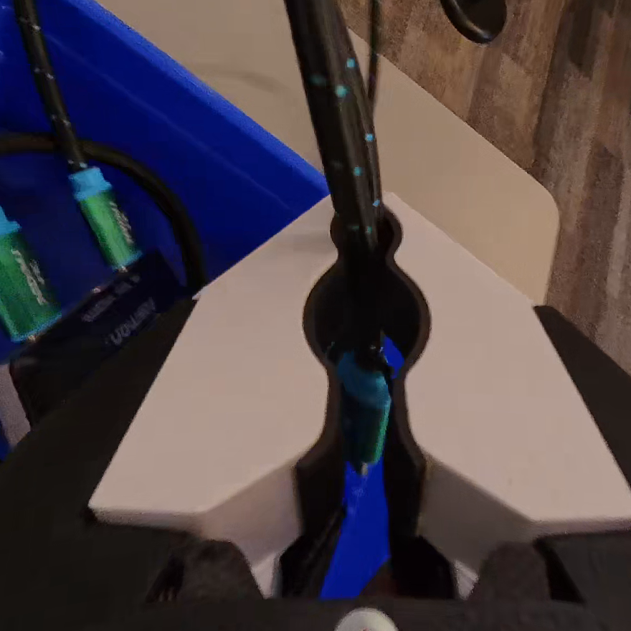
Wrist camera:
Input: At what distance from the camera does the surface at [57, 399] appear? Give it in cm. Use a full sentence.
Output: Seen from the camera, the surface at [57, 399] lies at a depth of 14.9cm.
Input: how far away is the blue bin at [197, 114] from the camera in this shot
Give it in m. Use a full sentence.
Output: Seen from the camera, the blue bin at [197, 114] lies at a depth of 0.202m.
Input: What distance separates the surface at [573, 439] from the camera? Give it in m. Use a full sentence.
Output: The depth of the surface at [573, 439] is 0.073m.
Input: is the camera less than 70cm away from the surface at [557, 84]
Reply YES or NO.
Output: NO.
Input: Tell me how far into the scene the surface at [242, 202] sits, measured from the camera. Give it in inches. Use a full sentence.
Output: The distance from the camera to the surface at [242, 202] is 9.7in.
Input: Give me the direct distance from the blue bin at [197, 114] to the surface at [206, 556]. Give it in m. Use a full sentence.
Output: The segment joining the blue bin at [197, 114] and the surface at [206, 556] has a length of 0.172m.
